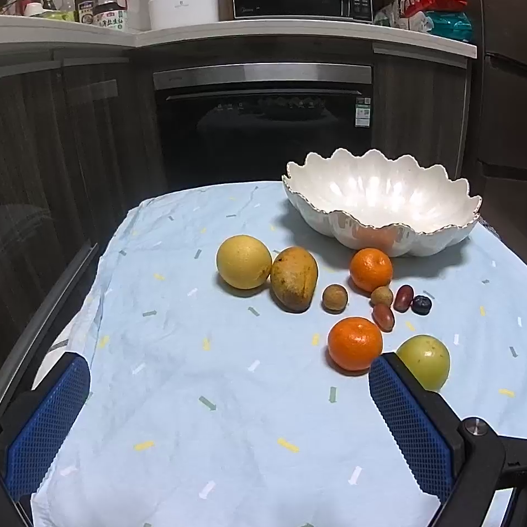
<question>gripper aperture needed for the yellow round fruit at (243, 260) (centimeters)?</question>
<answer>~5.5 cm</answer>
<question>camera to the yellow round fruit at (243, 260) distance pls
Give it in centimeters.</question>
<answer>~32.6 cm</answer>
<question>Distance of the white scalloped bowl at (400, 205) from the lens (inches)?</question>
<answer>~19.3 in</answer>
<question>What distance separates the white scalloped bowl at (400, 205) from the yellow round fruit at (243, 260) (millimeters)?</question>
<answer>~320 mm</answer>
